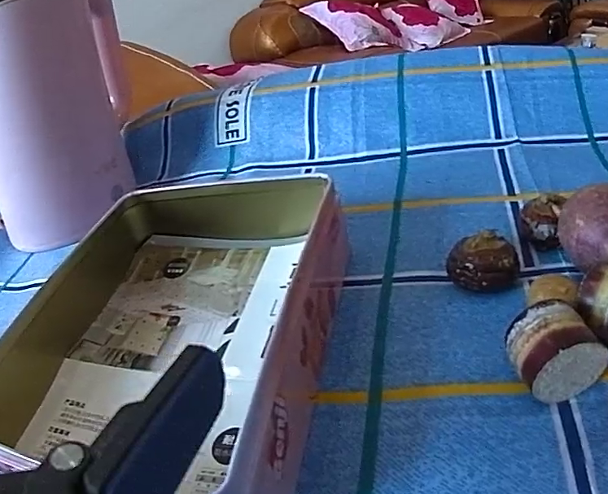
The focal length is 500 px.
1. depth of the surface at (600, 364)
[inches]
6.4
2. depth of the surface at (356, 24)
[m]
2.111
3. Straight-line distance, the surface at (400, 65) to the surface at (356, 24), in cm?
190.4
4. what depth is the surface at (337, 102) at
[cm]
41.5
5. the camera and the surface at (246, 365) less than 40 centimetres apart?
yes
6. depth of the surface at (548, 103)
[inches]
14.2
